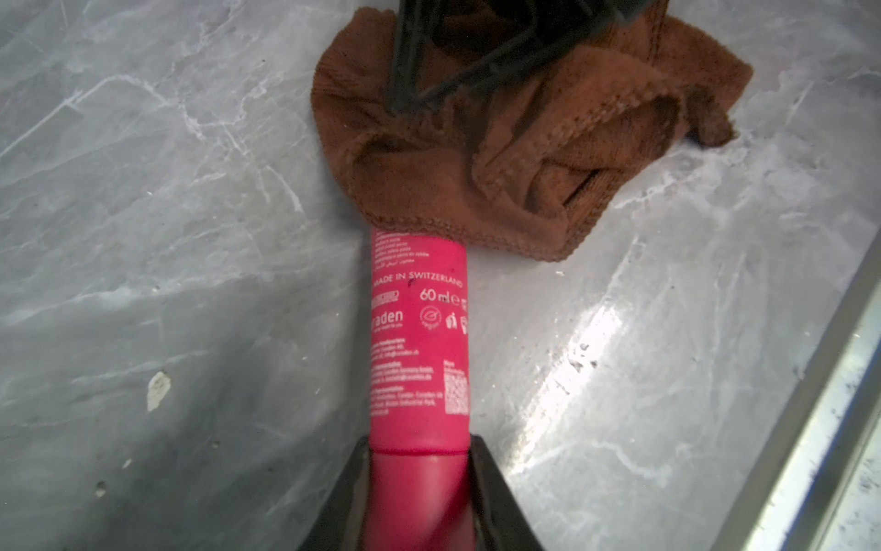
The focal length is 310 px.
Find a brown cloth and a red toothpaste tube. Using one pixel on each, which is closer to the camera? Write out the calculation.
Brown cloth: at (506, 171), depth ~ 10.7 cm
Red toothpaste tube: at (420, 408), depth ~ 8.5 cm
Comparison: 8.5 < 10.7
Answer: red toothpaste tube
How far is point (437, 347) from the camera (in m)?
0.09
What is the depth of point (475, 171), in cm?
10.7
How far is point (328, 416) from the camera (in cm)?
11.9
